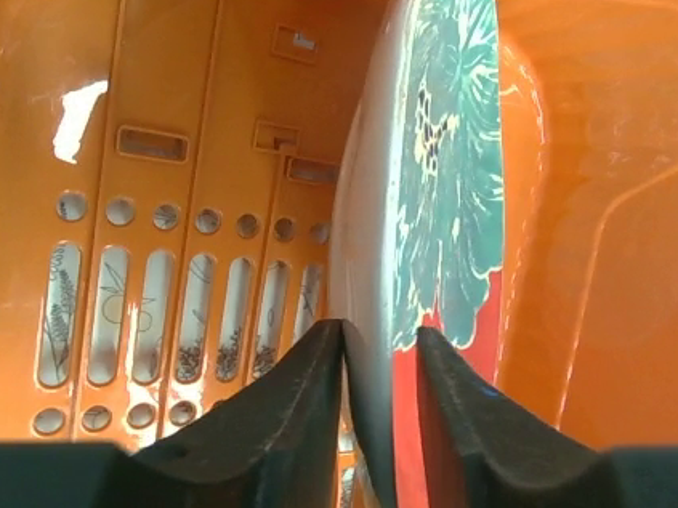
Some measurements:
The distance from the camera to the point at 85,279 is 224 mm.
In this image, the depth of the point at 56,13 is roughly 204 mm.
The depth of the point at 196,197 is 236 mm.
